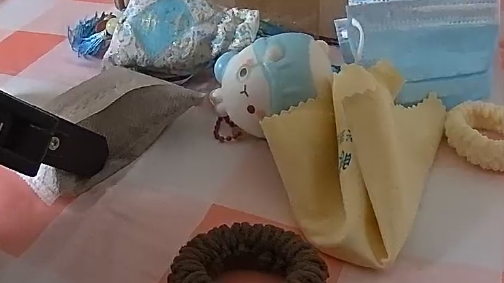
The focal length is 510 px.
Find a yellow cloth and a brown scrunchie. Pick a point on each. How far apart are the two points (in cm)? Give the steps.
Yellow cloth: pixel (361, 164), depth ≈ 17.3 cm
Brown scrunchie: pixel (249, 270), depth ≈ 16.5 cm
Gap in the image plane ≈ 5.1 cm
Depth gap = 17.3 - 16.5 = 0.8 cm
Straight-line distance = sqrt(gap in the image plane^2 + depth gap^2) = sqrt(5.1^2 + 0.8^2) = 5.2 cm
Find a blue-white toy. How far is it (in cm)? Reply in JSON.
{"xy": [266, 90], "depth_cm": 19.9}
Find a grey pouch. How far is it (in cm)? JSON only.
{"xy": [116, 117], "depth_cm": 21.0}
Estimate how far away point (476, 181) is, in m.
0.205
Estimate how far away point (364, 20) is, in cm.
22.5
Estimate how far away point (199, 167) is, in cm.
20.9
